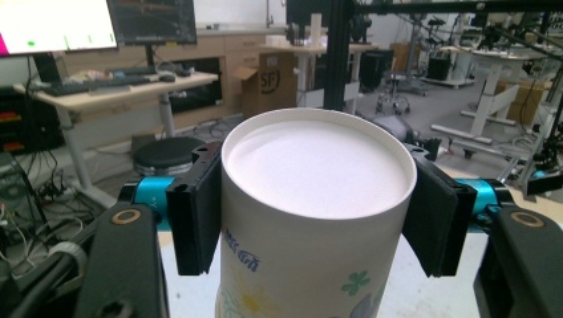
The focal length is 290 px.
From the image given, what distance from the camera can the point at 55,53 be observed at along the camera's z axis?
1.310m

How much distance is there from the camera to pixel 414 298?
0.347 meters

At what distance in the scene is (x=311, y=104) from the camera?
93.79 inches

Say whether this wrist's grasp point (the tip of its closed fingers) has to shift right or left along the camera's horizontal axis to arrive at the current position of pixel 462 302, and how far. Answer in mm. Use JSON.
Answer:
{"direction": "right", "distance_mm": 208}

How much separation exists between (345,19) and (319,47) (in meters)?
0.929

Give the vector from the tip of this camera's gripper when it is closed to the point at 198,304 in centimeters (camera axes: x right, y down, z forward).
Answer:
(-10.8, 16.6, 22.7)

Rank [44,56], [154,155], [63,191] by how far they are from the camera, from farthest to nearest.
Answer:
[63,191] → [44,56] → [154,155]

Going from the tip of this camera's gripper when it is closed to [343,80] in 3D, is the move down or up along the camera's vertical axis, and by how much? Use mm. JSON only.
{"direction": "up", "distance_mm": 407}

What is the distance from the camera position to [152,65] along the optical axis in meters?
1.761

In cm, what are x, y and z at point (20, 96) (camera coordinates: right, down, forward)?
(-183.5, -44.1, 201.1)

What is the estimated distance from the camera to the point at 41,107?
209.7cm

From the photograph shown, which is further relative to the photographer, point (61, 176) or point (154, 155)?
point (61, 176)

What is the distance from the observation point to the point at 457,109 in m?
3.286

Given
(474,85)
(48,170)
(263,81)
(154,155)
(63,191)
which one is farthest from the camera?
(474,85)

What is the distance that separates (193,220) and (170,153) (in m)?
1.227

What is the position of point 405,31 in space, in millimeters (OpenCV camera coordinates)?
(1987, -2051, 4595)

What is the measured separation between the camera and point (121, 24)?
5.072 ft

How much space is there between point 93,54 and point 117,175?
90.6cm

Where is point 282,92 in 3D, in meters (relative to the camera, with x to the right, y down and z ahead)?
(0.004, -0.633, 2.734)

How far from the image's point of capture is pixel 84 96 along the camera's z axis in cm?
122.4

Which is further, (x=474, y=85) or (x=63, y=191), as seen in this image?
(x=474, y=85)

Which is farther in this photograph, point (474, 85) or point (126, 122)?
point (474, 85)

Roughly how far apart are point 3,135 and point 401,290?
2.705m

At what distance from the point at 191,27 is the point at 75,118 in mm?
847

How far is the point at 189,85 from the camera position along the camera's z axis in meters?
1.521

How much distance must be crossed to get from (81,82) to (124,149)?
39.52 inches

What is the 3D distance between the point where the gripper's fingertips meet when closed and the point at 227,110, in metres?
2.958
